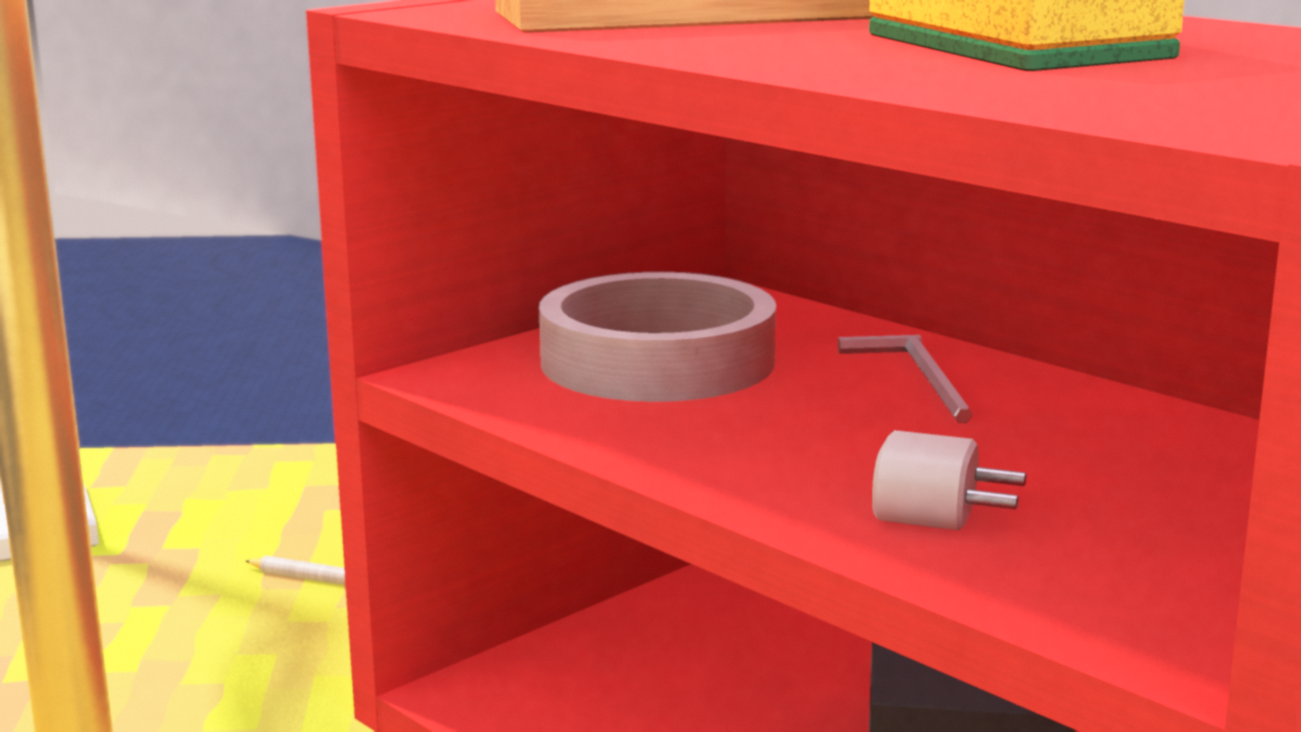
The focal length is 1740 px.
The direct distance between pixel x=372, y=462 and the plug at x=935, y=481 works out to 10.1 in.
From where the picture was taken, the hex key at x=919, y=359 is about 26.7 in away.
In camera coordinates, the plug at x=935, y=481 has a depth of 20.7 in.
